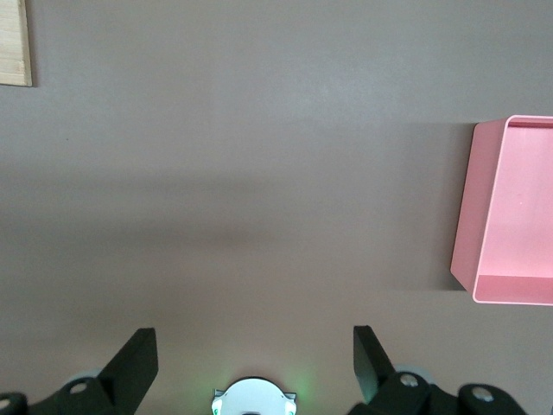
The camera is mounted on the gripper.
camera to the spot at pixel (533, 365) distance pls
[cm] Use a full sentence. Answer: Relative to the camera, the spot at pixel (533, 365) sits at a depth of 73.0 centimetres.
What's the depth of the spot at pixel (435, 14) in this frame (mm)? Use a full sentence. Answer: The z-distance from the camera to the spot at pixel (435, 14) is 568 millimetres.
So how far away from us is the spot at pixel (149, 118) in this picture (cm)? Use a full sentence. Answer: From the viewpoint of this photo, the spot at pixel (149, 118) is 61.2 centimetres away.
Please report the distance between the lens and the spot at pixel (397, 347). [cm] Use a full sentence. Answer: The estimated depth of the spot at pixel (397, 347) from the camera is 72.1 centimetres.
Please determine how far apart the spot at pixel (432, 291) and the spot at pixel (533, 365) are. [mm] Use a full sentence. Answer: From the spot at pixel (432, 291) to the spot at pixel (533, 365) it is 300 millimetres.
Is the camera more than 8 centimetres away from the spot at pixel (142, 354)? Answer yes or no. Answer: Yes.
